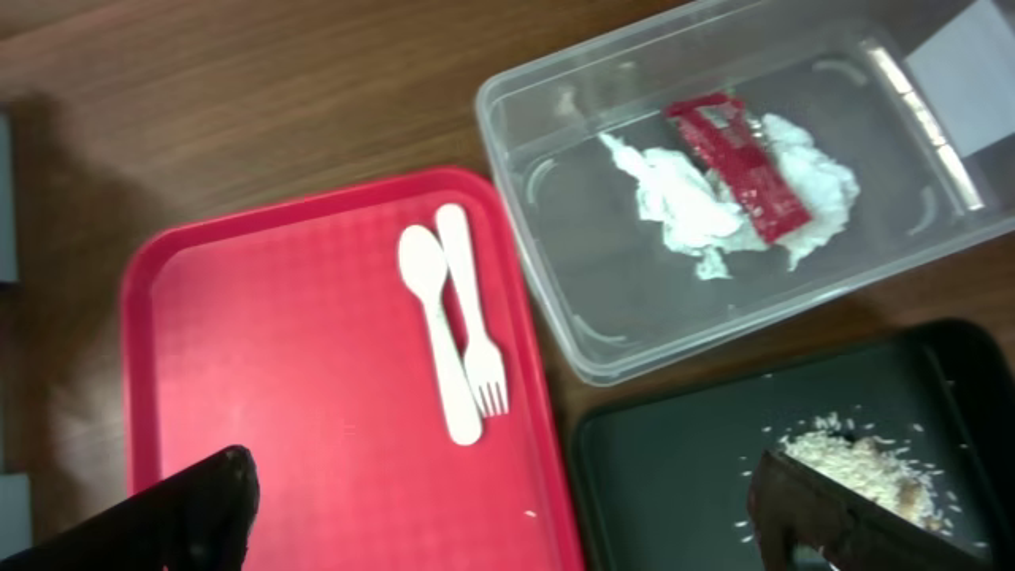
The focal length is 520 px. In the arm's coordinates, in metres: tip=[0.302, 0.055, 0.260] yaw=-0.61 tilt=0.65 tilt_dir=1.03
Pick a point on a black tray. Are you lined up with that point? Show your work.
Black tray: pixel (663, 451)
Where the gripper would land, going straight down: (525, 420)
Offset right in the image: about 0.093 m
Offset up in the image: about -0.019 m
Image right, in the arm's axes = (cos(yaw), sin(yaw)) = (cos(-0.61), sin(-0.61)) = (0.820, -0.573)
Image up, in the arm's axes = (-sin(yaw), cos(yaw)) = (0.573, 0.820)
Move = offset right * image right + offset up * image up = 0.093 * (0.820, -0.573) + (-0.019) * (0.573, 0.820) = (0.065, -0.069) m
Goal = tip + move = (0.302, 0.055) + (0.065, -0.069) = (0.367, -0.014) m
Length of the move = sqrt(0.065^2 + (-0.069)^2) = 0.095 m
Lined up (within 0.02 m)? 0.095 >= 0.02, so no
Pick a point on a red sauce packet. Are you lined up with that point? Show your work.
Red sauce packet: pixel (709, 118)
Where the gripper would land, going straight down: (525, 420)
Offset right in the image: about 0.133 m
Offset up in the image: about 0.213 m
Image right, in the arm's axes = (cos(yaw), sin(yaw)) = (cos(-0.61), sin(-0.61)) = (0.820, -0.573)
Image up, in the arm's axes = (-sin(yaw), cos(yaw)) = (0.573, 0.820)
Move = offset right * image right + offset up * image up = 0.133 * (0.820, -0.573) + 0.213 * (0.573, 0.820) = (0.231, 0.098) m
Goal = tip + move = (0.302, 0.055) + (0.231, 0.098) = (0.533, 0.153) m
Length of the move = sqrt(0.231^2 + 0.098^2) = 0.251 m
Lined up (within 0.02 m)? 0.251 >= 0.02, so no
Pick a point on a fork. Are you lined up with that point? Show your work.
Fork: pixel (484, 362)
Where the gripper would land, going straight down: (525, 420)
Offset right in the image: about -0.029 m
Offset up in the image: about 0.040 m
Image right, in the arm's axes = (cos(yaw), sin(yaw)) = (cos(-0.61), sin(-0.61)) = (0.820, -0.573)
Image up, in the arm's axes = (-sin(yaw), cos(yaw)) = (0.573, 0.820)
Move = offset right * image right + offset up * image up = -0.029 * (0.820, -0.573) + 0.040 * (0.573, 0.820) = (-0.001, 0.049) m
Goal = tip + move = (0.302, 0.055) + (-0.001, 0.049) = (0.301, 0.104) m
Length of the move = sqrt((-0.001)^2 + 0.049^2) = 0.049 m
Lined up (within 0.02 m)? 0.049 >= 0.02, so no
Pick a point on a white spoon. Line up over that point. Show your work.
White spoon: pixel (421, 254)
Where the gripper would land, going straight down: (525, 420)
Offset right in the image: about -0.077 m
Offset up in the image: about 0.119 m
Image right, in the arm's axes = (cos(yaw), sin(yaw)) = (cos(-0.61), sin(-0.61)) = (0.820, -0.573)
Image up, in the arm's axes = (-sin(yaw), cos(yaw)) = (0.573, 0.820)
Move = offset right * image right + offset up * image up = -0.077 * (0.820, -0.573) + 0.119 * (0.573, 0.820) = (0.005, 0.142) m
Goal = tip + move = (0.302, 0.055) + (0.005, 0.142) = (0.307, 0.197) m
Length of the move = sqrt(0.005^2 + 0.142^2) = 0.142 m
Already lined up (within 0.02 m)? 0.142 >= 0.02, so no
